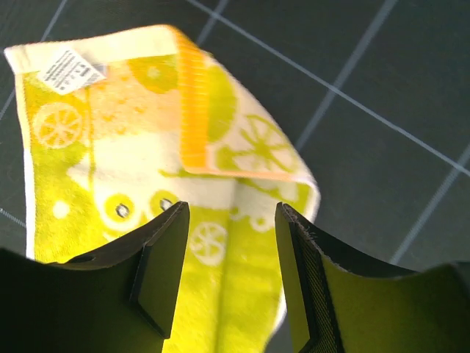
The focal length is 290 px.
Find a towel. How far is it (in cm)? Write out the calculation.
Pixel: (165, 132)
Edge pixels: (27, 208), (312, 177)
Size in pixels = sqrt((312 - 27)^2 + (208 - 177)^2) = 287 px
Real size ≈ 21.4 cm
Distance from the camera = focal length * real size / size in pixels = 290 * 21.4 / 287 = 21.6 cm
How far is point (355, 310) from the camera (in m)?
0.056
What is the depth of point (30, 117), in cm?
21.8
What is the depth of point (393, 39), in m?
0.208
